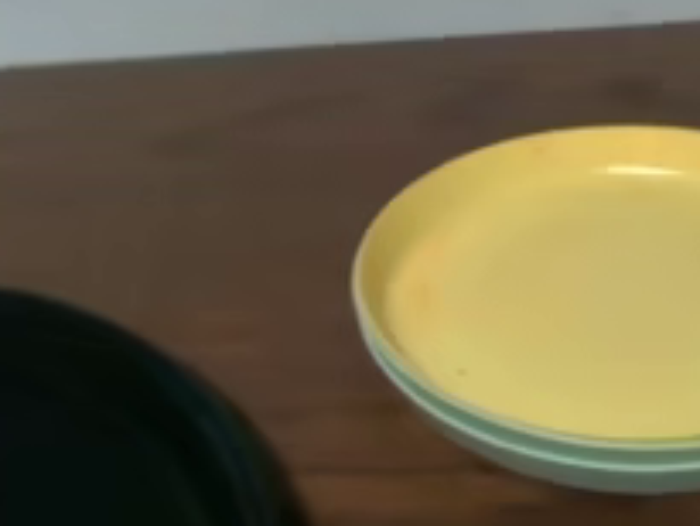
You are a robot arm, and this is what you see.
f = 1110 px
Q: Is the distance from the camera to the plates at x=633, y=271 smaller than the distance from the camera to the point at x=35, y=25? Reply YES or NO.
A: YES
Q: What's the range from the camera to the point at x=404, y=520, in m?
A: Depth: 0.326 meters.
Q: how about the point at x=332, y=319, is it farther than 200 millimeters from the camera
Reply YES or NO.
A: YES
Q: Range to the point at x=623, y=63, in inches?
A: Maybe 22.1 inches.
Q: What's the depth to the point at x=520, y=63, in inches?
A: Somewhere near 22.5 inches.
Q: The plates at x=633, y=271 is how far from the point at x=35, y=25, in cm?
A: Close to 37.8 centimeters.
